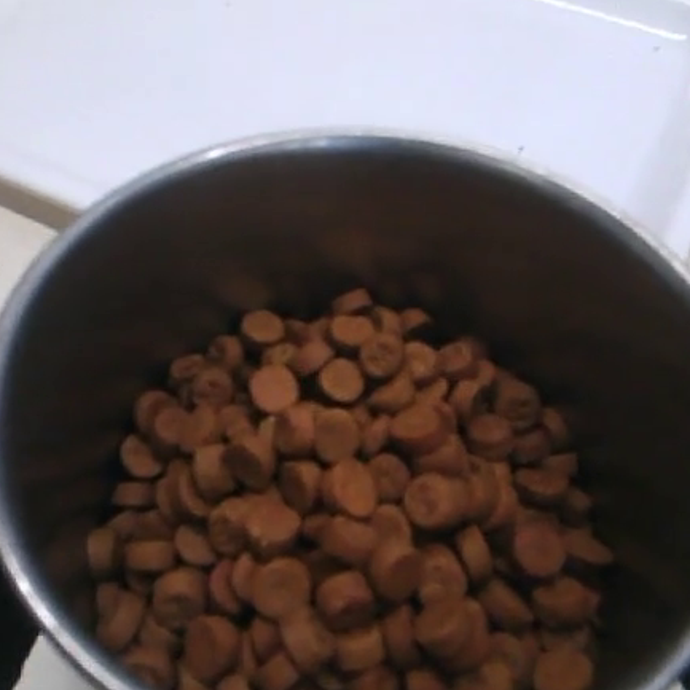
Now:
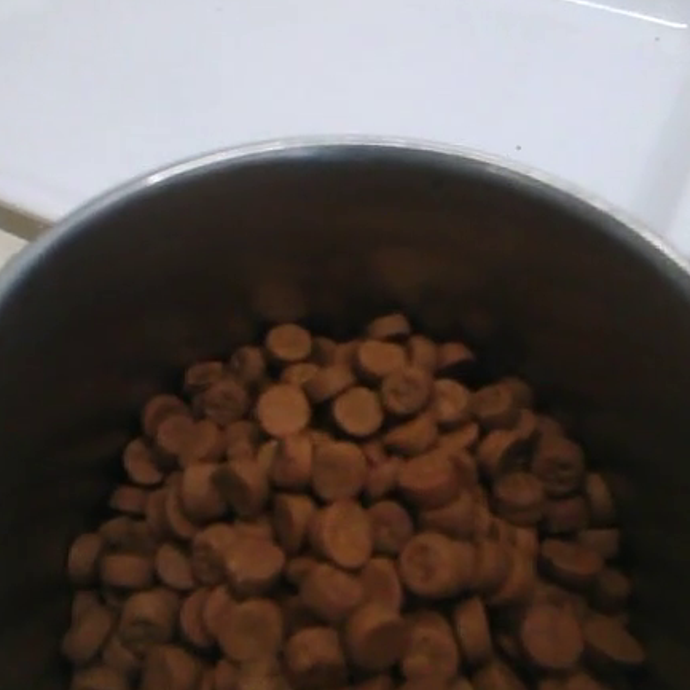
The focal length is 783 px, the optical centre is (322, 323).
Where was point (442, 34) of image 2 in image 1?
[446, 35]
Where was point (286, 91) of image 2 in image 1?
[291, 83]
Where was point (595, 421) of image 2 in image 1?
moved
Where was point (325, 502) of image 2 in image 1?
moved
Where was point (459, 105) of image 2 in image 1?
[462, 105]
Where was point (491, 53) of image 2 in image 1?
[494, 55]
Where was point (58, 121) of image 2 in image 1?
[64, 103]
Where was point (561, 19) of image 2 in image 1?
[563, 26]
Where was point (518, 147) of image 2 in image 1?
[520, 147]
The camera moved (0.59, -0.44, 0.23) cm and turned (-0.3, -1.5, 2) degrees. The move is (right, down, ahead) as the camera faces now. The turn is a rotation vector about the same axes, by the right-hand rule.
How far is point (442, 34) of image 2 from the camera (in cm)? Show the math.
Same point in image 1: (446, 35)
Lens distortion: small
Corrected for the turn = (446, 35) rotated by (0.3, 1.5, -2) degrees = (457, 25)
Parallax in x = 457 - 442 = 15 px
Pixels from centre = 457 - 322 = 135 px
Depth = (focal length * move right - pixels from centre * move ahead) / parallax = (783 * 0.59 - 135 * 0.23) / 15 = (461.97 - 31.05) / 15 = 430.92 / 15 = 28.7 cm
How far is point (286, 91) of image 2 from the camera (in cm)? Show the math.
Same point in image 1: (291, 83)
Lens distortion: small
Corrected for the turn = (291, 83) rotated by (0.3, 1.5, -2) degrees = (303, 80)
Parallax in x = 303 - 286 = 17 px
Pixels from centre = 303 - 322 = -19 px
Depth = (focal length * move right - pixels from centre * move ahead) / parallax = (783 * 0.59 - (-19) * 0.23) / 17 = (461.97 - (-4.37)) / 17 = 466.34 / 17 = 27.4 cm
